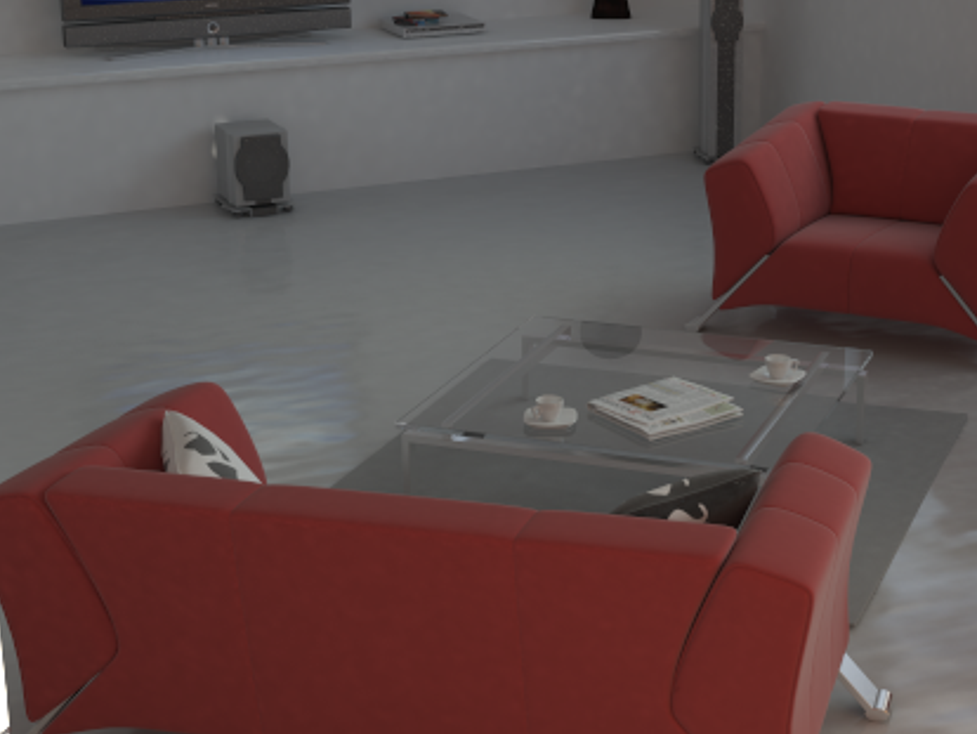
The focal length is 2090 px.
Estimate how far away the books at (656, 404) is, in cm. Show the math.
Endpoints: (590, 402), (741, 413)
Real size ≈ 44.1 cm
Size in the image = sqrt((741 - 590)^2 + (413 - 402)^2) = 151 px
Depth = focal length * real size / size in the image = 2090 * 44.1 / 151 = 610.4 cm
